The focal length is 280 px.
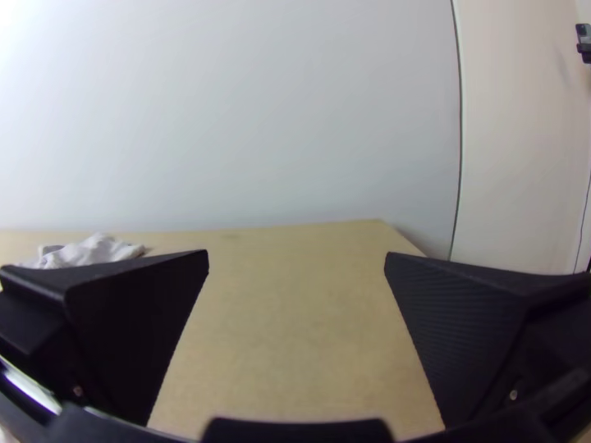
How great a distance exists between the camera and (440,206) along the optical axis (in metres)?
0.678

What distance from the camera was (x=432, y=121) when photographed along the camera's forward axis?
0.601 m

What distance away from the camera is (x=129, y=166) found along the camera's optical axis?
527 mm

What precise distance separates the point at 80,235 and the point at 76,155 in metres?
0.185

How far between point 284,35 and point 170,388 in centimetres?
60.9

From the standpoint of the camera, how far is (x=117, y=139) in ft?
1.648

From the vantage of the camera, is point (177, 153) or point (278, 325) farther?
point (177, 153)

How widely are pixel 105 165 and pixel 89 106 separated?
0.469ft

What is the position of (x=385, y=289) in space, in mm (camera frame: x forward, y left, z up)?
(342, -114, -89)

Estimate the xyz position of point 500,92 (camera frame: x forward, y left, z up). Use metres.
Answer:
(0.498, -0.502, 0.297)

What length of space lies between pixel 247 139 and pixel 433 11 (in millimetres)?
582

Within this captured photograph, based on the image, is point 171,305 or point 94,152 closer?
point 171,305

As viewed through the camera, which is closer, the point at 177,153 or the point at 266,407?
the point at 266,407

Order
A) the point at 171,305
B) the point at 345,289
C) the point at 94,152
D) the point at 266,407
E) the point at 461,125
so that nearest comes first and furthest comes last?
the point at 171,305 → the point at 266,407 → the point at 345,289 → the point at 94,152 → the point at 461,125

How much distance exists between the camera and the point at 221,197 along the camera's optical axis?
1.907 feet

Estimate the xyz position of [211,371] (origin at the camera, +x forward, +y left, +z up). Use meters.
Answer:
(0.225, 0.076, -0.139)

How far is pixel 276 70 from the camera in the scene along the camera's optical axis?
512 mm

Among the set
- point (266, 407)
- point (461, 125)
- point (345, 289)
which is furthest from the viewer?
point (461, 125)

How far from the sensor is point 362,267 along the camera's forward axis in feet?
1.318

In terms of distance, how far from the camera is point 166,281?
0.078 metres

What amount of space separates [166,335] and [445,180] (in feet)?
2.411

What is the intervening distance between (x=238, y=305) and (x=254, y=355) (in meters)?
0.088

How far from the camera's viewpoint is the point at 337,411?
7.21 inches
